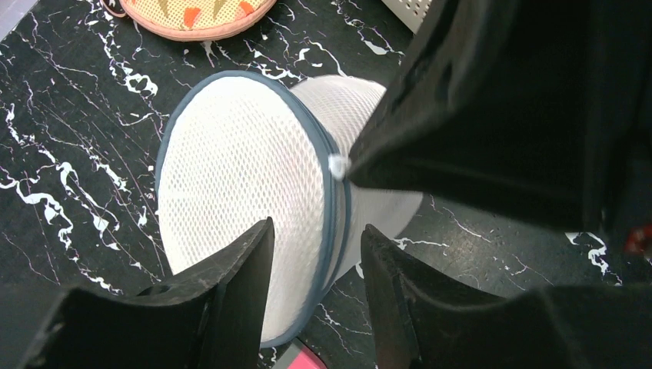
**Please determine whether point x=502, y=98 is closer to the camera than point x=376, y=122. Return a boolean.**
true

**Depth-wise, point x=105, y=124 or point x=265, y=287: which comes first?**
Should be point x=265, y=287.

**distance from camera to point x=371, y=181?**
It's roughly 12.7 cm from the lens.

